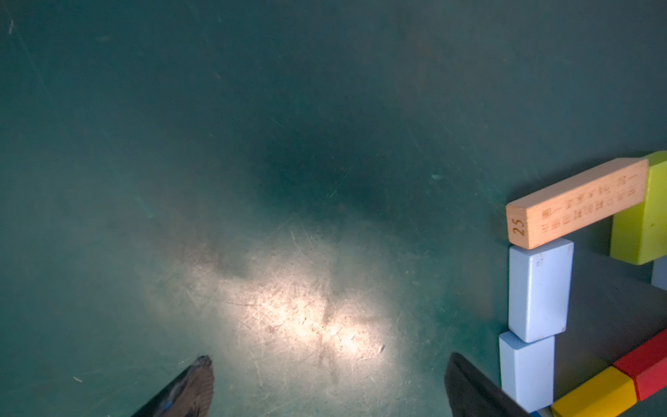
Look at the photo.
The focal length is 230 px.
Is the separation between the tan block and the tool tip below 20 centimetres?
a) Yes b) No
a
